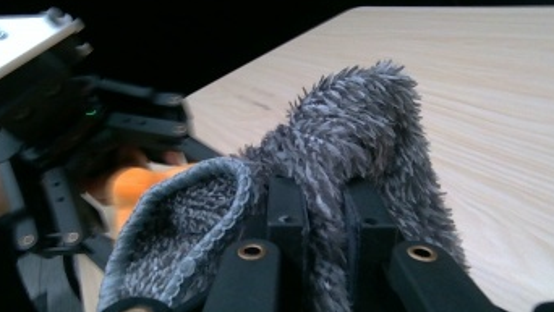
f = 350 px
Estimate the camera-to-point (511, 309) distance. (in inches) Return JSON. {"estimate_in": 6.8}
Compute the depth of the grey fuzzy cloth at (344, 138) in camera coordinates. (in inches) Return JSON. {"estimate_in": 3.6}
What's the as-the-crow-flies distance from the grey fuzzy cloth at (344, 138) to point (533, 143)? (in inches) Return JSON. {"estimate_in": 9.6}
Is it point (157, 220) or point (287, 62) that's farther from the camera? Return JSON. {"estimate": "point (287, 62)"}
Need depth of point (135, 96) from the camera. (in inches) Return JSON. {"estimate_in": 8.4}
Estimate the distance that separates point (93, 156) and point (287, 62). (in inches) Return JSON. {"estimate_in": 16.6}
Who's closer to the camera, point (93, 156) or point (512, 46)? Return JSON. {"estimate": "point (93, 156)"}
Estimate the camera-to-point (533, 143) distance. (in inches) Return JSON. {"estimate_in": 10.3}
